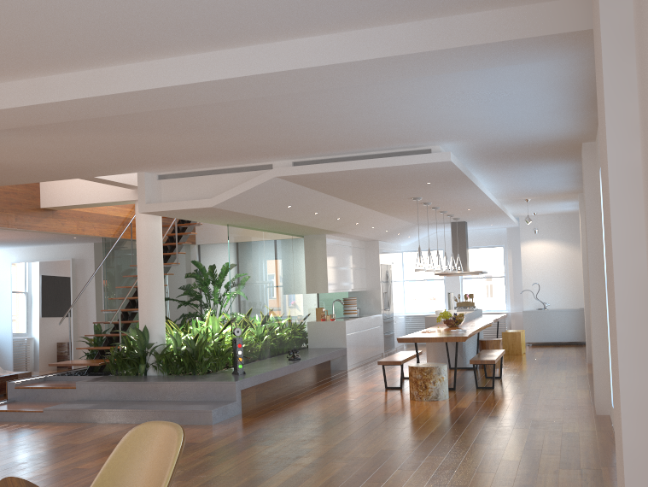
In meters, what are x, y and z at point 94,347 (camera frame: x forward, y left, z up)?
(10.35, 3.14, -1.42)

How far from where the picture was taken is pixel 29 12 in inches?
151

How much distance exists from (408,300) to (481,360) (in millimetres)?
8056

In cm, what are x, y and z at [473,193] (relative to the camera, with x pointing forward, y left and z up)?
(995, -196, 65)

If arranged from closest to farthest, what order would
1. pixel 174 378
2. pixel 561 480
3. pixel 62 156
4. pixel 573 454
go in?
1. pixel 561 480
2. pixel 573 454
3. pixel 62 156
4. pixel 174 378

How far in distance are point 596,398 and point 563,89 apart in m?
3.46

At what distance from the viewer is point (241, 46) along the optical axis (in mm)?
4481

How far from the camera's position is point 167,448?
11.7 ft

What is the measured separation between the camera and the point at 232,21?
4.07 meters

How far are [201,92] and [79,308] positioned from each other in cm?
971

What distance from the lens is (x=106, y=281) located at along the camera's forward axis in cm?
1153

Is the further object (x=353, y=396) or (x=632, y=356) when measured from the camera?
(x=353, y=396)

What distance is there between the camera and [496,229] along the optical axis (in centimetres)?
1682

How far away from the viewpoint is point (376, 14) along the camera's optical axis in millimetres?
4036

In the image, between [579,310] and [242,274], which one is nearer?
[242,274]

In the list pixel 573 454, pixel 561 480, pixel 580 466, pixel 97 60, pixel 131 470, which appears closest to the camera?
pixel 131 470

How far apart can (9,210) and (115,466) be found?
6636mm

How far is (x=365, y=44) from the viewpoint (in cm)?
426

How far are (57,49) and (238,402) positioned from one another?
16.3ft

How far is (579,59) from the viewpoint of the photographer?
4.69 m

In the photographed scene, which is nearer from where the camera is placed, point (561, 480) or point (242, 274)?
point (561, 480)

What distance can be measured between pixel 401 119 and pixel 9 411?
5.65 meters

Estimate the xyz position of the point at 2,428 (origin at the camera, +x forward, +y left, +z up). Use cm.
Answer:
(814, 346, -199)
